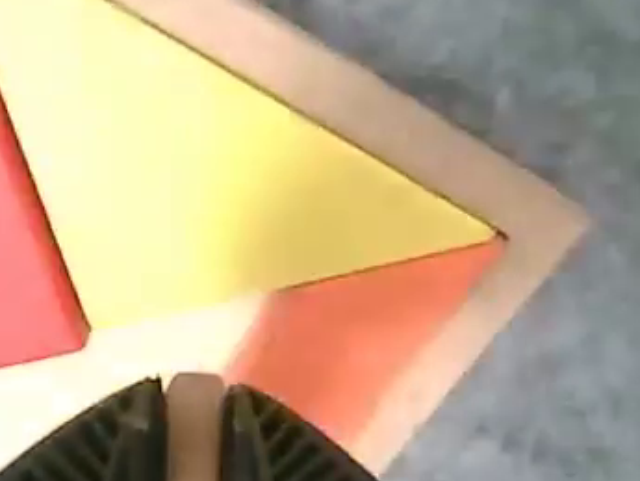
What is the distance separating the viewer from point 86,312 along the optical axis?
0.461ft

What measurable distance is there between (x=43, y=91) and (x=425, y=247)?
65 mm

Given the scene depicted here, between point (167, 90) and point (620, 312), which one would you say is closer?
point (167, 90)

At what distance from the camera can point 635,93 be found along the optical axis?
0.139 m

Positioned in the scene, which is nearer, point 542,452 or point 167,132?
point 167,132

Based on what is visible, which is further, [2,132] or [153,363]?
[153,363]

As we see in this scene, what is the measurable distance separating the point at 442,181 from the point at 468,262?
1.5 cm

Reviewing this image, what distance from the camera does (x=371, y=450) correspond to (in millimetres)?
154

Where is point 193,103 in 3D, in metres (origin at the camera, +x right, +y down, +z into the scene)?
(-0.019, -0.021, 0.127)

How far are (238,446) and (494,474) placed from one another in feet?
0.236

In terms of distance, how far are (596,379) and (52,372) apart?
100 millimetres

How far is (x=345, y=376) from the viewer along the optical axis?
0.484 ft

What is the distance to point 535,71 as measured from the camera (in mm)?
137

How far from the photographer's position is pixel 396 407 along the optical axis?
0.494 ft

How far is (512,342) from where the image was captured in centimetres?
15.6

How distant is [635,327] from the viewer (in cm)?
15.6

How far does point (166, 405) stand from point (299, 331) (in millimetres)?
29

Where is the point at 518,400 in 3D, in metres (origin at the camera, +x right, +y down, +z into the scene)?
(0.037, 0.030, 0.161)

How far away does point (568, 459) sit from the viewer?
6.58 inches

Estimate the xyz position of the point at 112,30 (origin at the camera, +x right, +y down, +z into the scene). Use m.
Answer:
(-0.031, -0.031, 0.122)

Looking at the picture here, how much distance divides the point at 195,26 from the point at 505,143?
0.177 ft
